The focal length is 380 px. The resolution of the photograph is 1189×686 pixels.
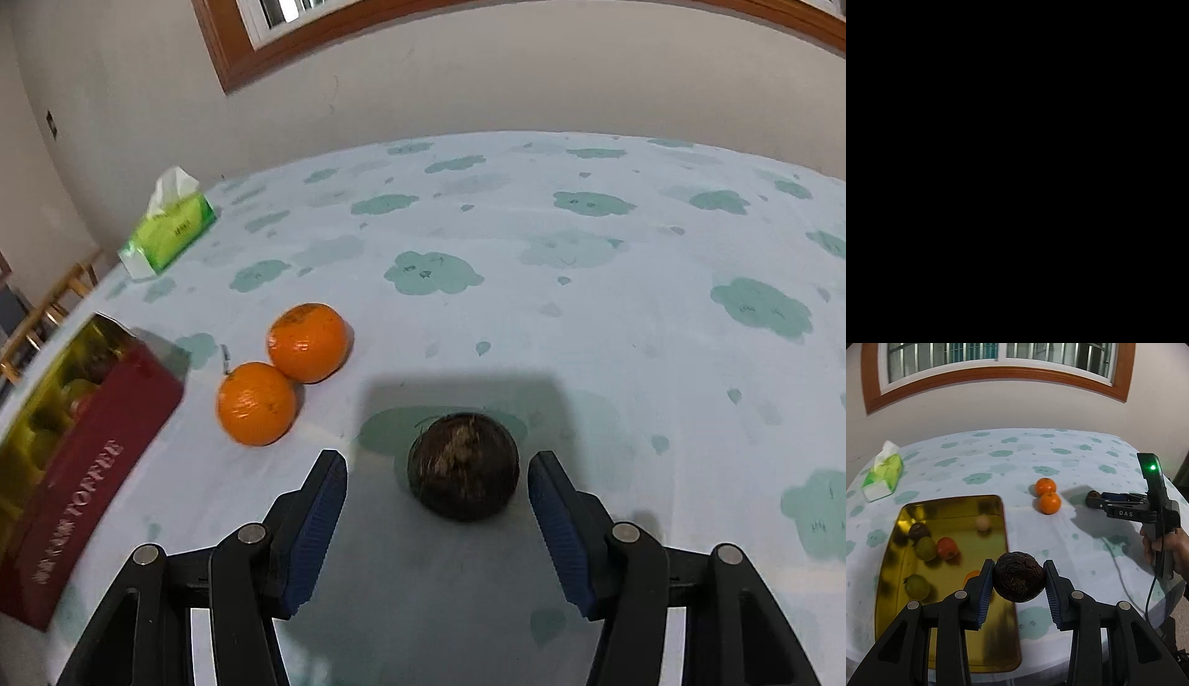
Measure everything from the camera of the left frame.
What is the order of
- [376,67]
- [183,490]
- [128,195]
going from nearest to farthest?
[183,490]
[376,67]
[128,195]

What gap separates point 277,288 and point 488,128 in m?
0.552

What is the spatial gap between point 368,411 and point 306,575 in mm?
101

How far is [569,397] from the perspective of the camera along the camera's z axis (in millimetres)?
149

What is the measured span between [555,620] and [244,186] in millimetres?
730

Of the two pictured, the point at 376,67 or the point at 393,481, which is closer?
the point at 393,481

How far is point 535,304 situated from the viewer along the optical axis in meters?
0.194

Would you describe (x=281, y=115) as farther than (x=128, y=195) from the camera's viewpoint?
No

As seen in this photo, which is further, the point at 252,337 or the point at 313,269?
the point at 313,269

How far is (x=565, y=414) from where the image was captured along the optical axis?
14.4cm

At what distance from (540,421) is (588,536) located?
0.076 metres

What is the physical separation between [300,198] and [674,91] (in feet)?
1.973

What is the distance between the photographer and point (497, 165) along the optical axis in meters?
0.351

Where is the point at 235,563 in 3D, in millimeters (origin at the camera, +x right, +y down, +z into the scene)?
(-39, 44, 62)

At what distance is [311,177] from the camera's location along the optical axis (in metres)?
0.490

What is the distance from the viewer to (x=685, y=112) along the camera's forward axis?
43.3 centimetres

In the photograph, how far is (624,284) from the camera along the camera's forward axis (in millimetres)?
189

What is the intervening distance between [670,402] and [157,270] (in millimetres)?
541

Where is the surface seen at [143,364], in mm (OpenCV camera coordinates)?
(-169, 11, 186)

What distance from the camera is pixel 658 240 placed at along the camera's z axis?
210 millimetres

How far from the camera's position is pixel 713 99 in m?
0.387

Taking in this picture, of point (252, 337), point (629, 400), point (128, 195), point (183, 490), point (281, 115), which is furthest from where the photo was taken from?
point (128, 195)

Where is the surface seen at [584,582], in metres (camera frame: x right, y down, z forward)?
(0.033, 0.049, 0.061)
